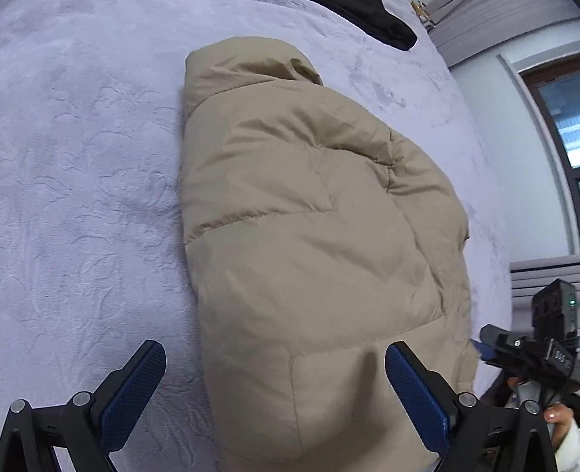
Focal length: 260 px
Q1. Find the depth of the surface at [193, 154].
[A] 27.8 centimetres
[B] 49.4 centimetres
[C] 15.7 centimetres
A1. [C]

Q2. Find the depth of the surface at [276, 213].
[A] 24.8 centimetres
[B] 13.5 centimetres
[C] 7.4 centimetres
A2. [B]

Q3. Find the depth of the surface at [340, 81].
[A] 34.9 centimetres
[B] 149.8 centimetres
[C] 72.3 centimetres
A3. [A]

